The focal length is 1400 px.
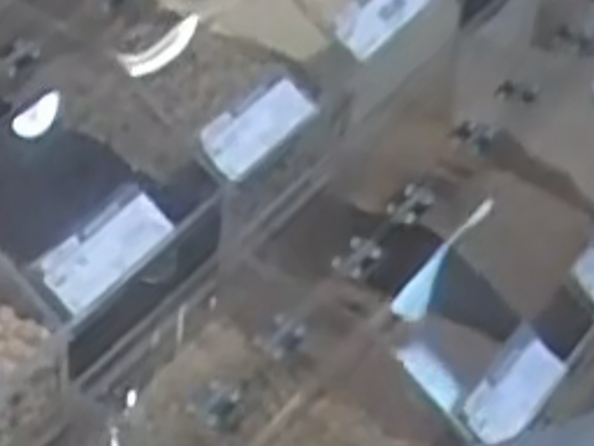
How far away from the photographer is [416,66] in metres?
1.077

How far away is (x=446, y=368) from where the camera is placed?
1091 mm

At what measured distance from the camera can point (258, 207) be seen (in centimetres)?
93.2

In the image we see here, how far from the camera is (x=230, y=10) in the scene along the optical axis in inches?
40.55

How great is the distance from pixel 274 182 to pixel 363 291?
13.5 cm

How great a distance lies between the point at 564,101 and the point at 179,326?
35.7 cm

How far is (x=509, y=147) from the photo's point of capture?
1.077 meters

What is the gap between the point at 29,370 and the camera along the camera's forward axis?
81.2 cm

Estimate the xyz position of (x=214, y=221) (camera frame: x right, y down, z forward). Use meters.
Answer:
(-0.053, -0.001, 0.895)

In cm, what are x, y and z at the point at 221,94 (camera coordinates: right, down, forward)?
(-5.3, -8.9, 97.6)

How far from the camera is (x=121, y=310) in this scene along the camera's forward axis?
0.853m

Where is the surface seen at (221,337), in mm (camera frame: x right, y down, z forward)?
(-52, 79, 963)

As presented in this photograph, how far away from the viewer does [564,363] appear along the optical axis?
99.0cm

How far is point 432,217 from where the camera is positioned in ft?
3.297

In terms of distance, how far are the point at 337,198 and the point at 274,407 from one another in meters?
0.160

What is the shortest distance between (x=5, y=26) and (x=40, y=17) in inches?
0.94

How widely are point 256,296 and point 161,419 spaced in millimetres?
110
